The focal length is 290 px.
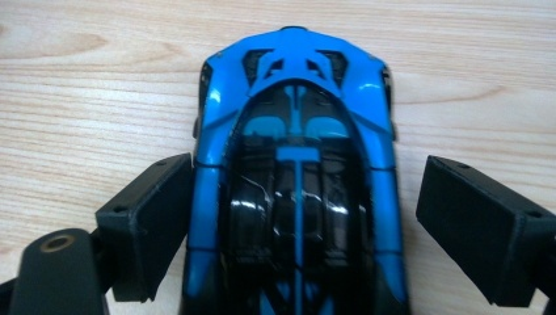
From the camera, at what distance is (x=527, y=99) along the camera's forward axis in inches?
4.81

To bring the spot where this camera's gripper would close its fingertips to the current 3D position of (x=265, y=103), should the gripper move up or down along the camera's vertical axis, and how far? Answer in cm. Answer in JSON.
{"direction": "up", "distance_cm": 2.2}

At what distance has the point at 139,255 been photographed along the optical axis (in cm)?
6.0

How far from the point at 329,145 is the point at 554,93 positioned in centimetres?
11.6

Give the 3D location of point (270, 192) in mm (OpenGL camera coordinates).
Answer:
(-2, -9, -74)

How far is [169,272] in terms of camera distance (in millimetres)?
92

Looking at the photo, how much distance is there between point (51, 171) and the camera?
113 mm

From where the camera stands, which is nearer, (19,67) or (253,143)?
(253,143)

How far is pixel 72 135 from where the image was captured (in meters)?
0.118

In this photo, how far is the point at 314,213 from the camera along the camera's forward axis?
0.072 m

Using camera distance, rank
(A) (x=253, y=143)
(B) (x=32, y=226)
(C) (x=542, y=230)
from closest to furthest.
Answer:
(C) (x=542, y=230) → (A) (x=253, y=143) → (B) (x=32, y=226)

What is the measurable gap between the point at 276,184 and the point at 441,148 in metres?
0.079

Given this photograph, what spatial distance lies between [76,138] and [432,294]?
0.489 ft

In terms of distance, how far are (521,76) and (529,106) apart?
0.015 metres

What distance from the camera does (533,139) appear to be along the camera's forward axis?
0.381 feet

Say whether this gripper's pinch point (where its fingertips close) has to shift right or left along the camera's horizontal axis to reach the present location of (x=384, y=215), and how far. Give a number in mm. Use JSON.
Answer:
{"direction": "right", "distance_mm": 18}

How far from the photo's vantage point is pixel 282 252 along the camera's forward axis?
7.0 centimetres

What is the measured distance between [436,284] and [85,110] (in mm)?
154

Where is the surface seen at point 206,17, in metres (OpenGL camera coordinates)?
(-0.035, 0.068, -0.138)

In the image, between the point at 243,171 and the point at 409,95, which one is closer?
the point at 243,171

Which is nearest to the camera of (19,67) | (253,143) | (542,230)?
(542,230)

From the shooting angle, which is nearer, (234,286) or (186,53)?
(234,286)

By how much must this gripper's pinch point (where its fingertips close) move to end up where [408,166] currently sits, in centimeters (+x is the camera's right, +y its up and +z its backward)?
(4.3, 0.3, 0.0)

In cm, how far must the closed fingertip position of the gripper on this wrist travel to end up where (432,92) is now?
6.9

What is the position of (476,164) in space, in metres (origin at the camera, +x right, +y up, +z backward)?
(0.079, -0.003, -0.113)

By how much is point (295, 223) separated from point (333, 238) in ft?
0.033

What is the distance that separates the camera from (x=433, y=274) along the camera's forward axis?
10.0 centimetres
